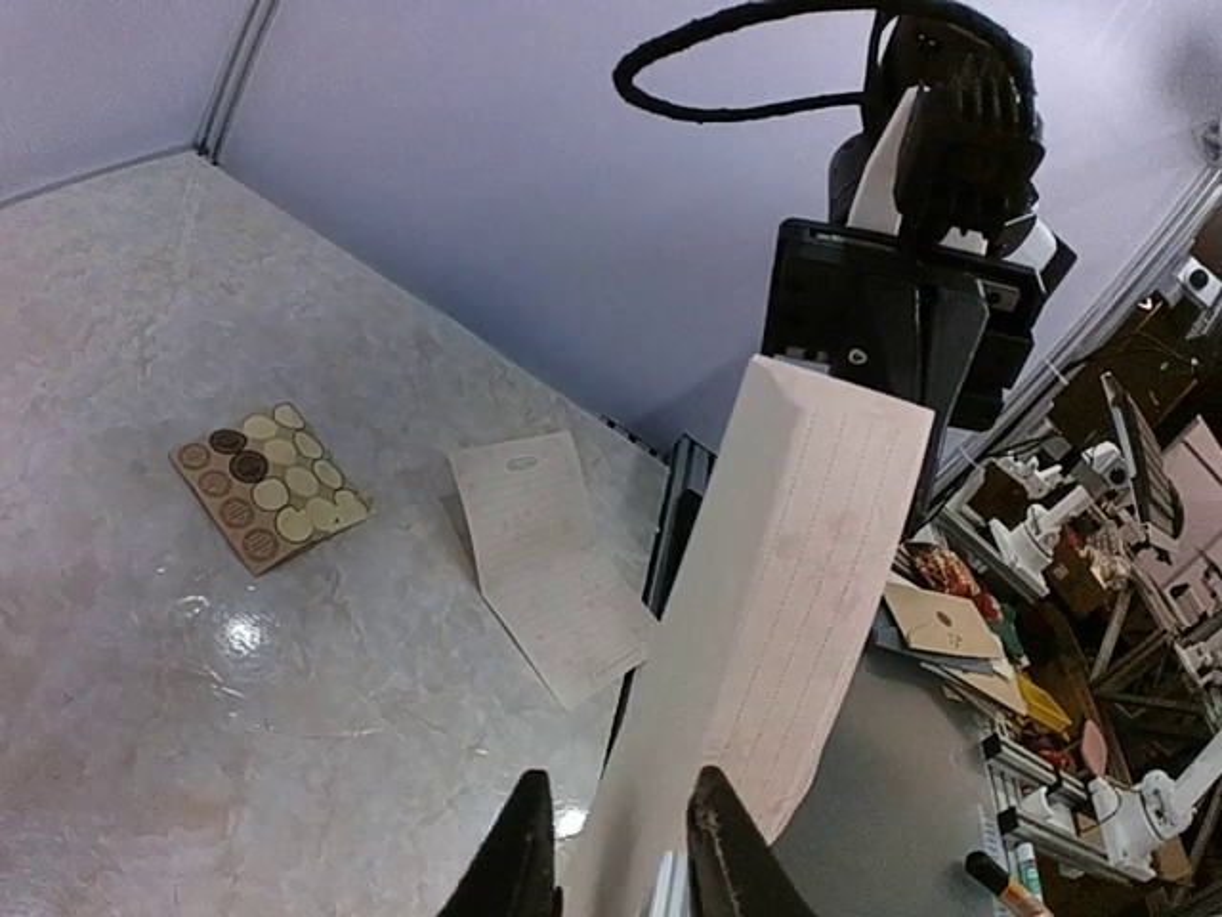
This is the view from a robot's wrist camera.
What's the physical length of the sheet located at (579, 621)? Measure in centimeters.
Looks like 20.1 centimeters.
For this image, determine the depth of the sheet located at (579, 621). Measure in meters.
Its depth is about 0.512 meters.
